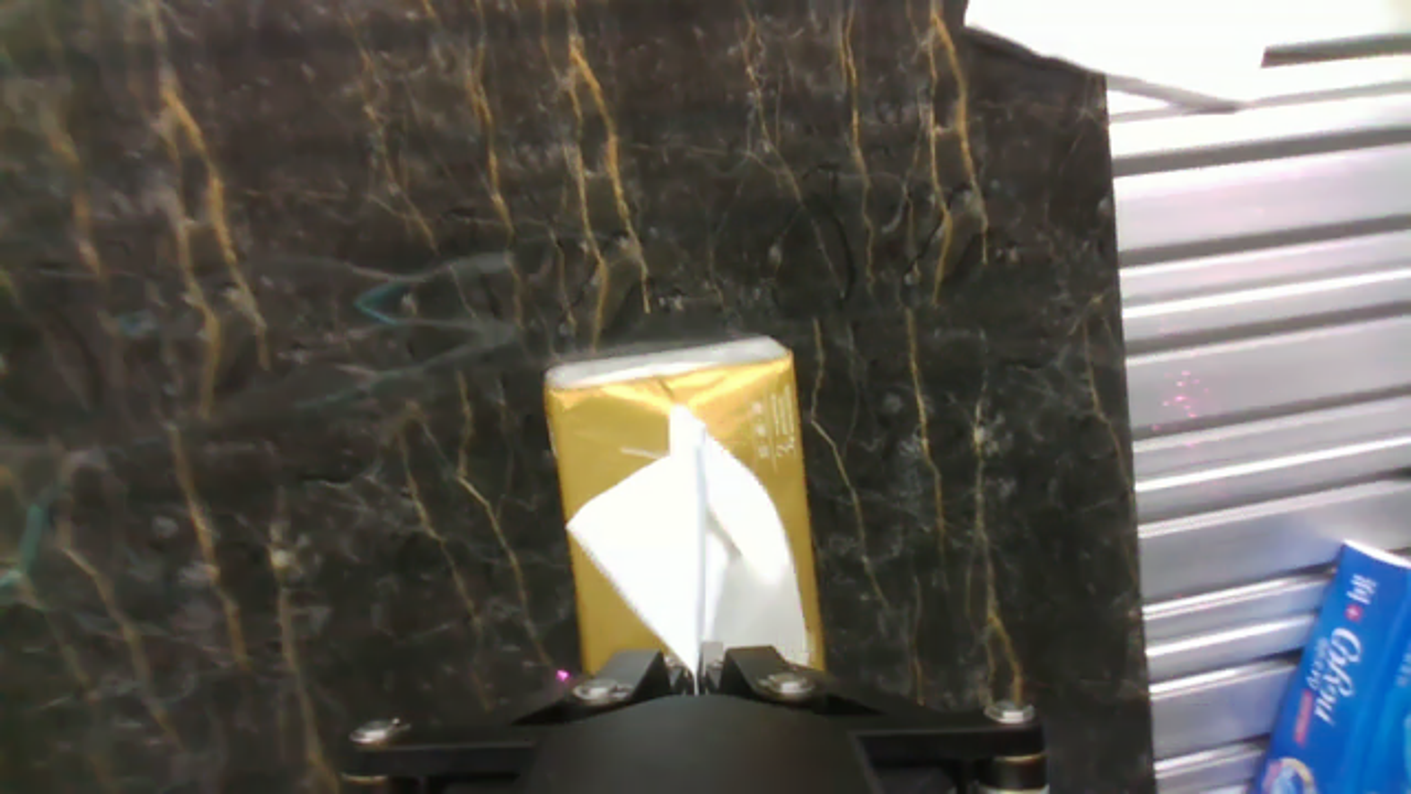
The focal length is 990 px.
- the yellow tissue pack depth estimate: 13.7in.
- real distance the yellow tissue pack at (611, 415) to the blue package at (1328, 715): 14.6in.
